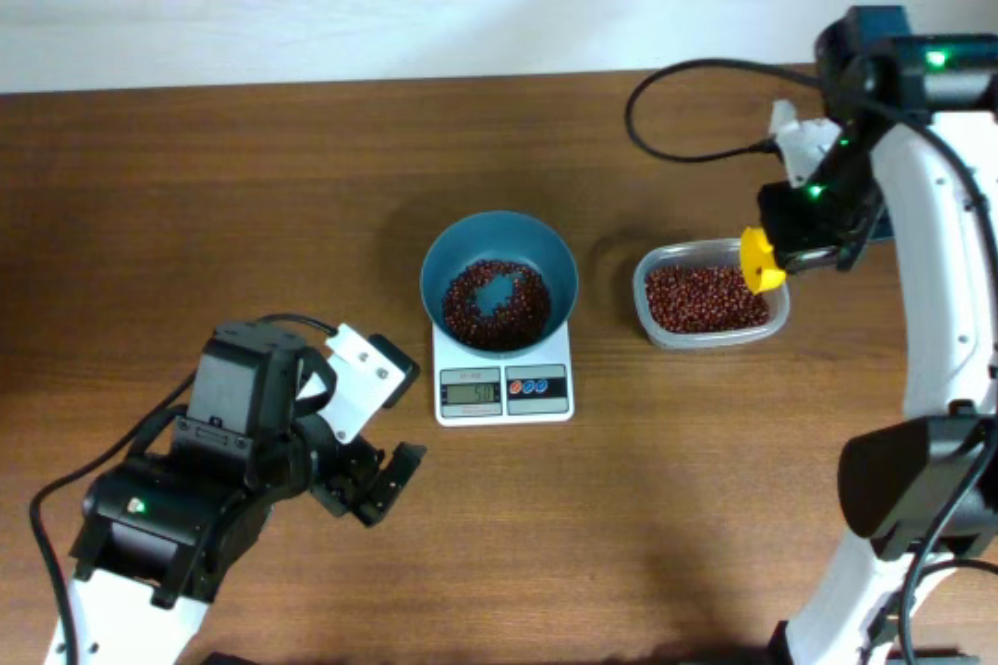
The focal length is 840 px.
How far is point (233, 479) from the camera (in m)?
0.506
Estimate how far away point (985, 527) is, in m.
0.502
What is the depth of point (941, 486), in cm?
46.2
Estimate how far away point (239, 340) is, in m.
0.507
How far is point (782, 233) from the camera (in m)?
0.663
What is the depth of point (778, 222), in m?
0.667
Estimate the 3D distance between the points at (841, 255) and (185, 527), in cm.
52.1
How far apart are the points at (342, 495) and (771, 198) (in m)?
0.407
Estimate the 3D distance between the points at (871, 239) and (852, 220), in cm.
4.7
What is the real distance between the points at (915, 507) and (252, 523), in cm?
38.2
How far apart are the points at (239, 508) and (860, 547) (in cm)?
39.4
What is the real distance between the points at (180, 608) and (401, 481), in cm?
21.1
